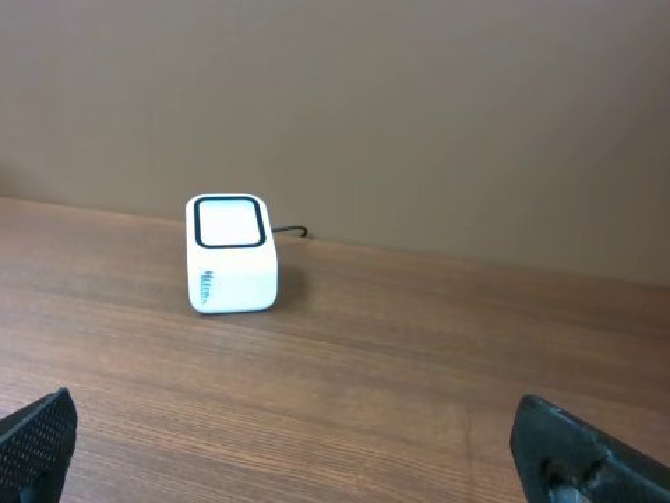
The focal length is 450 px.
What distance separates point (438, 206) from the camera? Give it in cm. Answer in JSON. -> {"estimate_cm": 60.5}
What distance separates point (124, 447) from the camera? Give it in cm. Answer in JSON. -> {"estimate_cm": 29.6}
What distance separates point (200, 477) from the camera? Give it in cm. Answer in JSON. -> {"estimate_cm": 28.4}
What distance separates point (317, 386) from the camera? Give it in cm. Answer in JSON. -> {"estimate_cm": 37.3}
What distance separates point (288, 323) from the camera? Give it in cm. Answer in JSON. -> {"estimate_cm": 44.8}
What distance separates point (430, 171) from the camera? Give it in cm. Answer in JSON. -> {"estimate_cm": 58.8}
